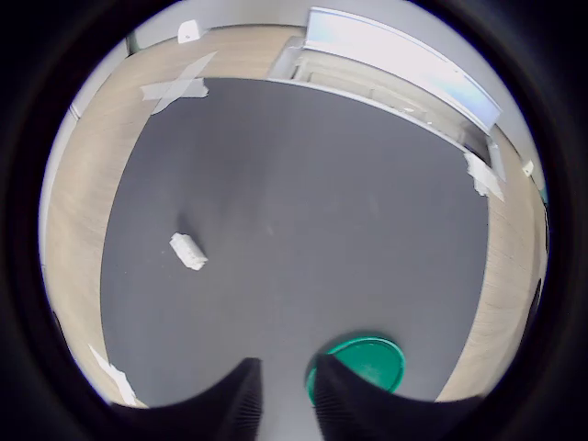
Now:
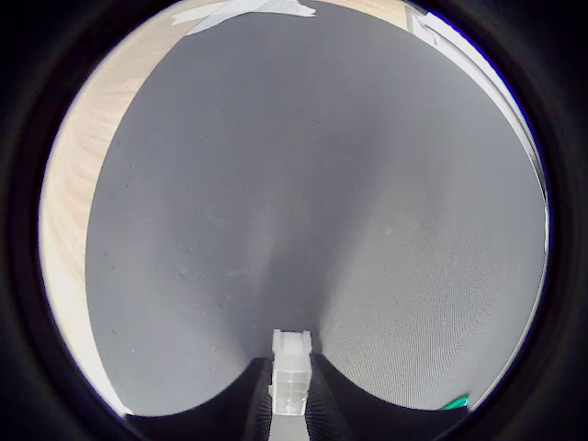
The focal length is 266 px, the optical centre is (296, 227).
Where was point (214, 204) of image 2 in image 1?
[165, 189]
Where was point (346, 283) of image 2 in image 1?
[209, 211]
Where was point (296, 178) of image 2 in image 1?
[191, 176]
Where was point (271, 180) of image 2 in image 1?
[183, 178]
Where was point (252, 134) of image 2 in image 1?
[177, 163]
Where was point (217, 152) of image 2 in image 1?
[166, 171]
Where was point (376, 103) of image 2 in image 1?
[223, 139]
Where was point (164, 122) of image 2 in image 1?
[148, 162]
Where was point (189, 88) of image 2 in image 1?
[156, 147]
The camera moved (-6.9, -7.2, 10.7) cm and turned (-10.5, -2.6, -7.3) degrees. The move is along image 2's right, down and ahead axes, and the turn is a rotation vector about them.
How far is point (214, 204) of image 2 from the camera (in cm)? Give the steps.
Same point in image 1: (165, 189)
Lens distortion: too large to triangulate
Depth by eye ≈ 7.8 cm
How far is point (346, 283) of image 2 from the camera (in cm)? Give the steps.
Same point in image 1: (209, 211)
Lens distortion: small
With the camera's turn undone = (209, 211) rotated by (10.5, 2.6, 7.3) degrees = (226, 151)
Disparity in y = 151 - 283 = -132 px
Pixels from centre = 151 - 227 = -76 px
Depth = (focal length * move down - pixels from centre * move ahead) / disparity = (266 * (-7.2) - (-76) * 10.7) / (-132) = (-1915.2 - (-813.2)) / (-132) = -1102 / (-132) = 8.3 cm
